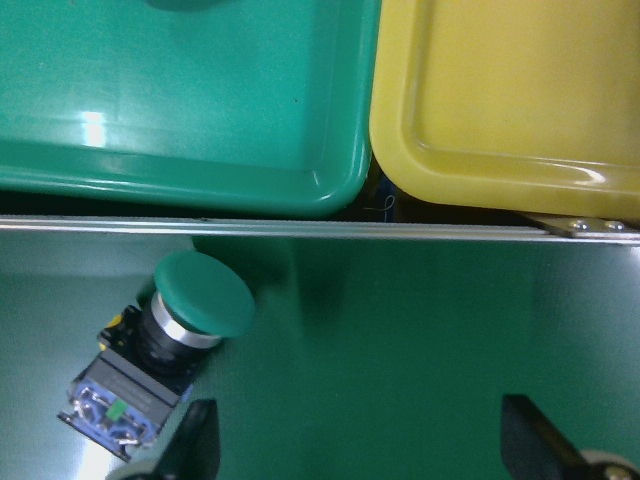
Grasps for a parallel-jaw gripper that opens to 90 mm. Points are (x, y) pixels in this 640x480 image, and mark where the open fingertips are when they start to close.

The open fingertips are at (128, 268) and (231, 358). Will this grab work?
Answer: Yes

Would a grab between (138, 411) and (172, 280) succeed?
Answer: No

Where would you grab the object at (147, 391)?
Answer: [[93, 297], [218, 390]]

